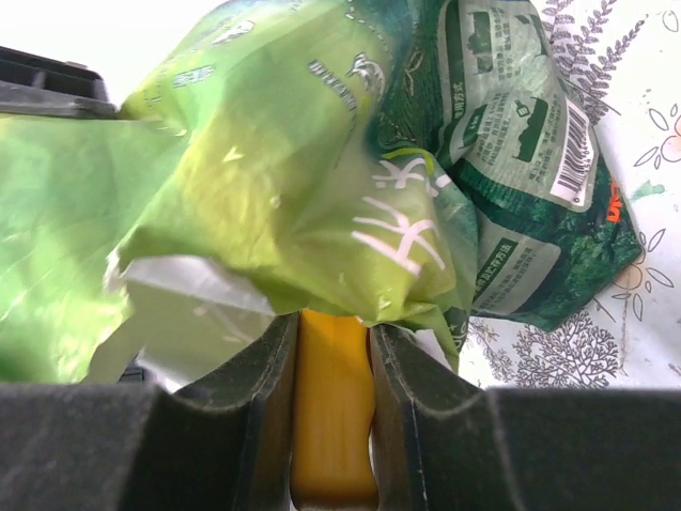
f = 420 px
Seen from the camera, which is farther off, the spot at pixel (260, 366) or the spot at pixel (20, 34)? The spot at pixel (20, 34).
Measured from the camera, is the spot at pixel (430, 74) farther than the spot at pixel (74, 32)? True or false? False.
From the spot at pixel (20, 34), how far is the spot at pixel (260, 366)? About 68.1 centimeters.
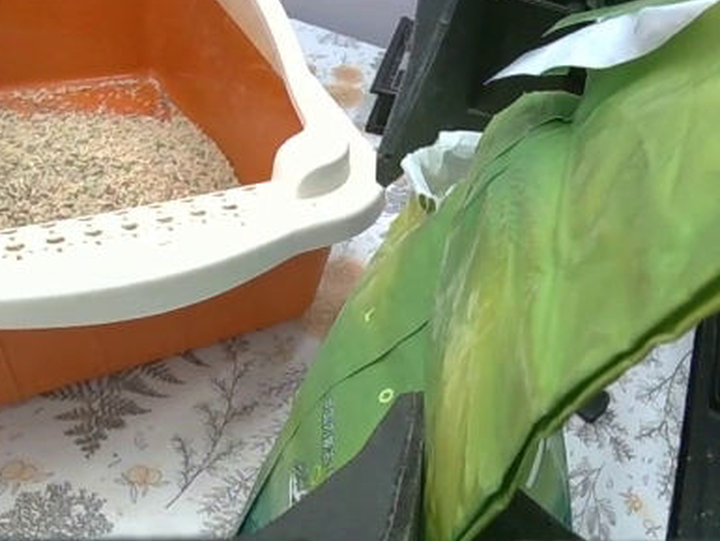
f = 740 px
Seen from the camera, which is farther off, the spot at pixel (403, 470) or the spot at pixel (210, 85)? The spot at pixel (210, 85).
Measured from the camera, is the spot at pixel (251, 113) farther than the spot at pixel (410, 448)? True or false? True.
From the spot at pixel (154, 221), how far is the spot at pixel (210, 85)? About 23.9 centimeters.
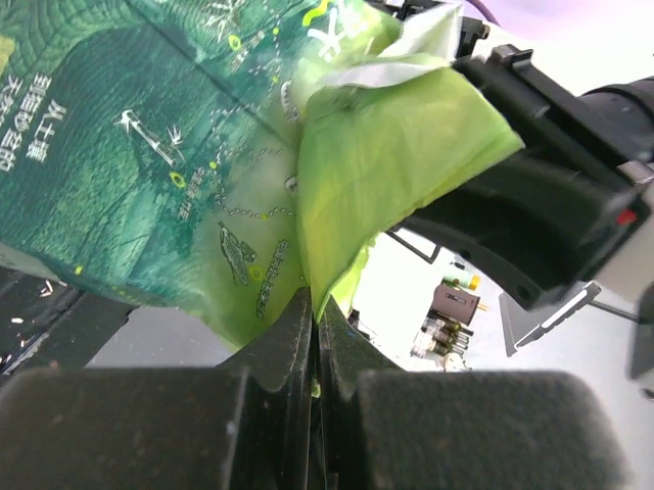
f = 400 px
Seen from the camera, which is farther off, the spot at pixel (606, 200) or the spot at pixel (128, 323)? The spot at pixel (128, 323).
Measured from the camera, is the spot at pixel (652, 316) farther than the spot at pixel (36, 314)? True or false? False.
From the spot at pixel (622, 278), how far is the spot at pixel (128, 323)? About 33.1 centimeters.
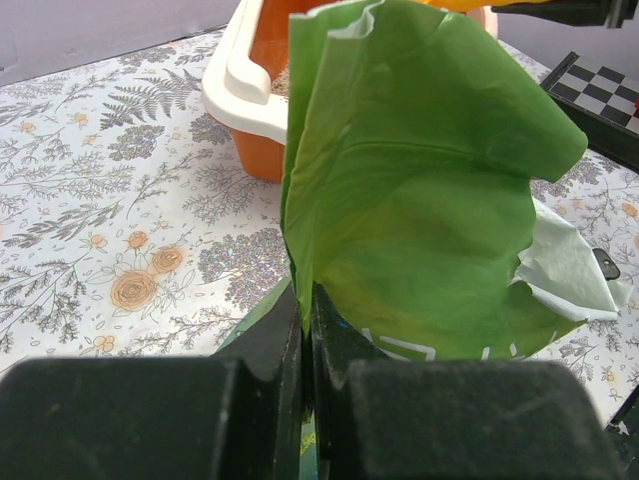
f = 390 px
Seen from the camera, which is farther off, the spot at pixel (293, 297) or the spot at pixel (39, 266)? The spot at pixel (39, 266).
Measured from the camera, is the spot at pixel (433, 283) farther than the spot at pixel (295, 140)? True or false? True.
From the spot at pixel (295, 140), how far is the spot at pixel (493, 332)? About 11.8 centimeters.
